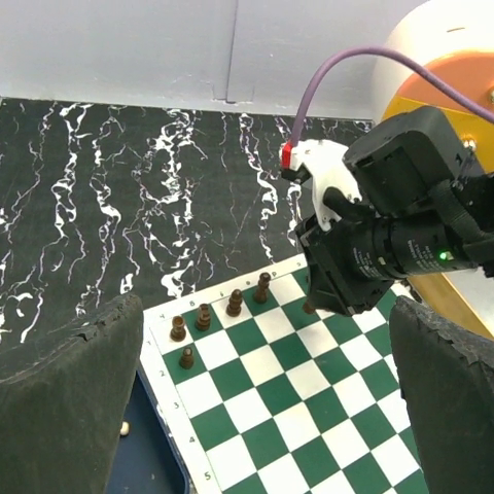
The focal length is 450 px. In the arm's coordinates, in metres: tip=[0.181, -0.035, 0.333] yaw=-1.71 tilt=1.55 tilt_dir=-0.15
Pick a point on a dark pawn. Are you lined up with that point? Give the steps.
Dark pawn: at (178, 326)
Spot straight below the gripper: (202, 492)
Error right in the picture ≈ -0.040 m
Error up in the picture ≈ 0.149 m
Picture right, in the arm's axes = (cos(yaw), sin(yaw)) = (cos(-1.71), sin(-1.71)) = (-0.139, -0.990)
Picture up, in the arm's axes = (-sin(yaw), cos(yaw)) = (0.990, -0.139)
Move = error right × picture right + error up × picture up = -0.040 × (-0.139, -0.990) + 0.149 × (0.990, -0.139) = (0.153, 0.019) m
Target = tip + move = (0.181, -0.035) + (0.153, 0.019) = (0.334, -0.016) m
Distance to move = √(0.153² + 0.019²) = 0.154 m
Lined up (within 0.02 m)? 0.154 ≥ 0.02, so no
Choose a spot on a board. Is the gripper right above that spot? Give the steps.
Board: at (284, 411)
Spot straight below the gripper: (202, 492)
Error right in the picture ≈ 0.076 m
Error up in the picture ≈ 0.076 m
Picture right, in the arm's axes = (cos(yaw), sin(yaw)) = (cos(-1.71), sin(-1.71)) = (-0.139, -0.990)
Picture up, in the arm's axes = (-sin(yaw), cos(yaw)) = (0.990, -0.139)
Move = error right × picture right + error up × picture up = 0.076 × (-0.139, -0.990) + 0.076 × (0.990, -0.139) = (0.065, -0.086) m
Target = tip + move = (0.181, -0.035) + (0.065, -0.086) = (0.246, -0.121) m
Distance to move = √(0.065² + (-0.086)²) = 0.108 m
Lined up (within 0.02 m)? 0.108 ≥ 0.02, so no
